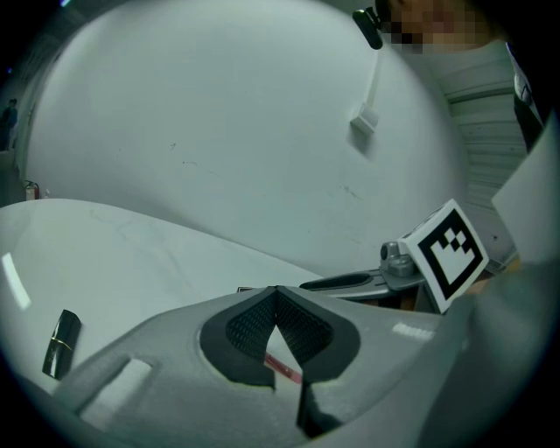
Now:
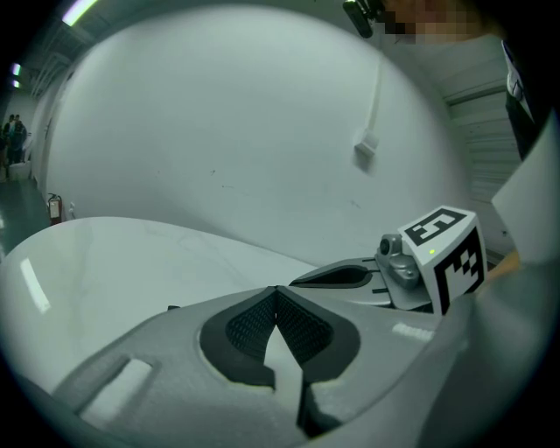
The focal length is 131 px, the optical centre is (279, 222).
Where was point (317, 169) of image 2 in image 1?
[302, 144]
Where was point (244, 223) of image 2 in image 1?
[207, 209]
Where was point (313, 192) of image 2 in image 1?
[296, 172]
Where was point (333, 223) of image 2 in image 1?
[321, 214]
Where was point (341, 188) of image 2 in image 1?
[333, 170]
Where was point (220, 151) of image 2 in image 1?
[184, 122]
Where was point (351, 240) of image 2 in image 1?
[342, 235]
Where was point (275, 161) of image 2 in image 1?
[248, 132]
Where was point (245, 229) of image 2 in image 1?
[208, 217]
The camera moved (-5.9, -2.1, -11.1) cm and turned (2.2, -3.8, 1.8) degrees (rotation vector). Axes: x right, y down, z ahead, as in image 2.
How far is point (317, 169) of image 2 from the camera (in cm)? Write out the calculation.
Match in image 1: (302, 144)
Lens distortion: too large to triangulate
Depth ≈ 47.9 cm
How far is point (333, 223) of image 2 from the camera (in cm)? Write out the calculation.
Match in image 1: (321, 214)
Lens distortion: small
With the camera's turn undone = (321, 214) rotated by (-2.2, 3.8, -1.8) degrees = (331, 217)
Disparity in y = 217 - 223 = -6 px, too small to triangulate
Depth ≈ 53.3 cm
